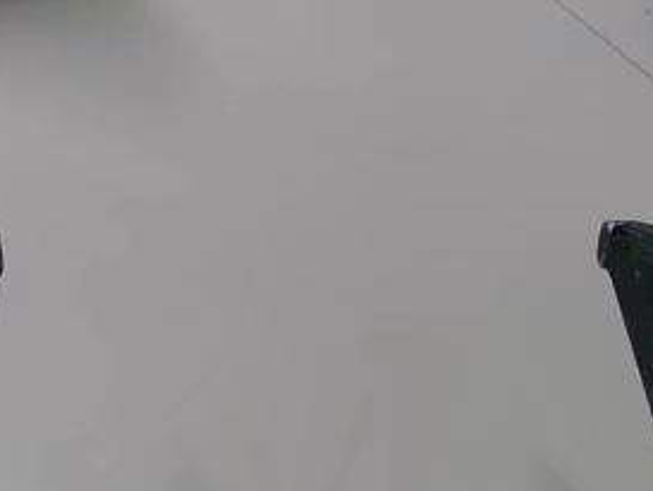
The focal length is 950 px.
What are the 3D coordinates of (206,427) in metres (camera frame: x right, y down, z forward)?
(-0.028, 0.041, 0.218)

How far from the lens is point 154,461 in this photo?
0.212 meters

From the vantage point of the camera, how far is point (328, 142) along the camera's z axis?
28.0 centimetres

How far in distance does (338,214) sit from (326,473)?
0.077 m

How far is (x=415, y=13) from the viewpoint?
1.047 feet

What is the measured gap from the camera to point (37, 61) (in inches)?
11.39

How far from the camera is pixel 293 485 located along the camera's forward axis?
0.212 meters

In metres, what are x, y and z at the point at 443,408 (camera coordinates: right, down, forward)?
(0.026, 0.037, 0.226)

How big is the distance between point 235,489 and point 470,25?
0.178 meters

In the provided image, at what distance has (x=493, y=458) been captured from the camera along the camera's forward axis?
0.217 meters

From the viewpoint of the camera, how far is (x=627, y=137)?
291 mm

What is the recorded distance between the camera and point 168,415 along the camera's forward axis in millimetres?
219

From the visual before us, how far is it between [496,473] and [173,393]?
0.074 metres

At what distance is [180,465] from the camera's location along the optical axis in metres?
0.212

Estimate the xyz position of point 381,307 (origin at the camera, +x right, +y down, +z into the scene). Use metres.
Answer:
(0.013, 0.015, 0.245)

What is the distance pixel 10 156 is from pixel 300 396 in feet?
0.363
